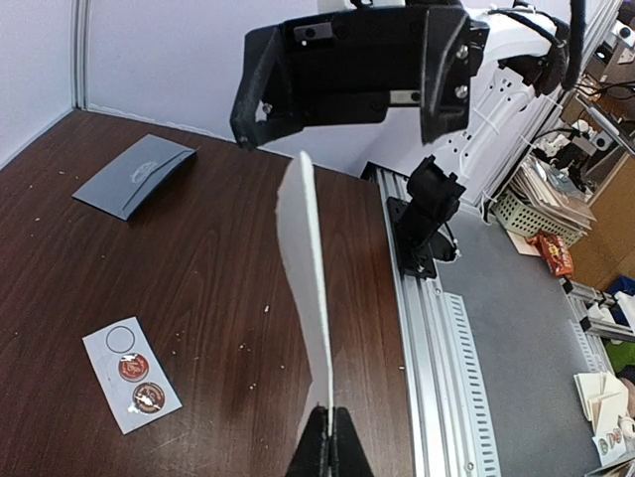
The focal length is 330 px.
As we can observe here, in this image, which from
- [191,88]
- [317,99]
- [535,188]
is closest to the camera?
[317,99]

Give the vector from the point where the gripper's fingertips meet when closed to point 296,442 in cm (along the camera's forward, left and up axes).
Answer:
(20.2, 3.1, -14.0)

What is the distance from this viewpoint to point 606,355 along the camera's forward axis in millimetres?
561

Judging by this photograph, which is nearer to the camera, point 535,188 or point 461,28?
point 461,28

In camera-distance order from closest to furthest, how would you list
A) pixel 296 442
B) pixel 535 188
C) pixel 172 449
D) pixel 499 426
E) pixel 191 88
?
pixel 172 449 < pixel 296 442 < pixel 499 426 < pixel 191 88 < pixel 535 188

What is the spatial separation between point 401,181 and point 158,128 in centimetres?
53.7

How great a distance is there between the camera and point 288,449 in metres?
0.287

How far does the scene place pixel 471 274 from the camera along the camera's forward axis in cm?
58.0

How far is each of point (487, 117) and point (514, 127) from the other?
0.284 metres

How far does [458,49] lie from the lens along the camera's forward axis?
120mm

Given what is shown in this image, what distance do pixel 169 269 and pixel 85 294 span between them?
11.1 cm

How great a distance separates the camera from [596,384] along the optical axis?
46.7 cm

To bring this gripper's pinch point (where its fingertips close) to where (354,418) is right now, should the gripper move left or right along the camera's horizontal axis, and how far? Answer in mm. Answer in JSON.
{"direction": "right", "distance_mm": 30}

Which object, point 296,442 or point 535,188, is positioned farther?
point 535,188

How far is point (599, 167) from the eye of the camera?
2.533 meters

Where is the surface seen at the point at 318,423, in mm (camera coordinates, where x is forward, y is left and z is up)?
(81, 2, -47)

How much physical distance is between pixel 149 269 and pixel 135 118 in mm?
474

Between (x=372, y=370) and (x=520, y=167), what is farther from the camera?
(x=520, y=167)

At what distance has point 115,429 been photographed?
23.9cm

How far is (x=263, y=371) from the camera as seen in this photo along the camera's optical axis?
339 mm

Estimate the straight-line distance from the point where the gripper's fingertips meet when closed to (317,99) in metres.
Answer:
0.169

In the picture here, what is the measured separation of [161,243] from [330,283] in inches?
9.32

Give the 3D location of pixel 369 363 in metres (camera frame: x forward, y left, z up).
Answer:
(0.389, -0.052, -0.139)

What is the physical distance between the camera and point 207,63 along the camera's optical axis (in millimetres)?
570

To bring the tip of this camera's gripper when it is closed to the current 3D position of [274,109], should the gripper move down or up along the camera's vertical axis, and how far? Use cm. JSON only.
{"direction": "up", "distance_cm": 13.0}

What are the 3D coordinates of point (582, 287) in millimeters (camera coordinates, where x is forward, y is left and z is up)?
(677, -653, -99)

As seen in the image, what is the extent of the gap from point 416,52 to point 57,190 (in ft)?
1.721
